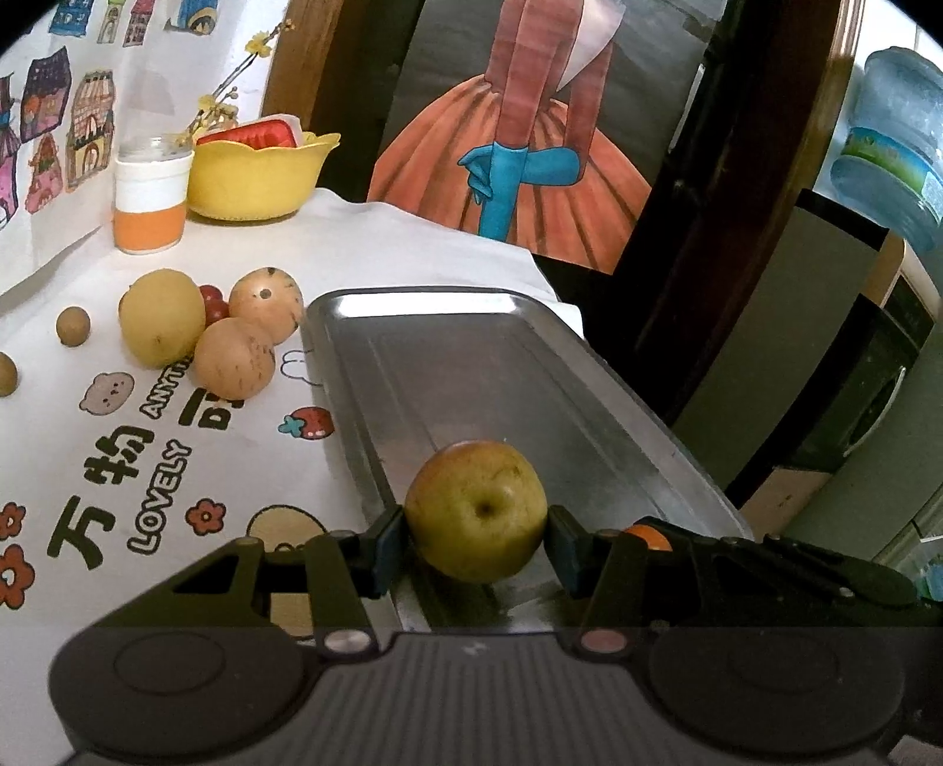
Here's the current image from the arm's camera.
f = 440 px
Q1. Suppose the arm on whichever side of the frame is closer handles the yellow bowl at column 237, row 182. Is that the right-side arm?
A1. no

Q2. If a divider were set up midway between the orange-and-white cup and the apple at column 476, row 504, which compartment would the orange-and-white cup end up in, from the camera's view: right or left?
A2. left

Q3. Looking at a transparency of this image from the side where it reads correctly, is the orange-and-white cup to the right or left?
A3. left

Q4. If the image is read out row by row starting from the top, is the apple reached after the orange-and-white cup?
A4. yes

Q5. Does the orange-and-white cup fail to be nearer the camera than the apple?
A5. yes

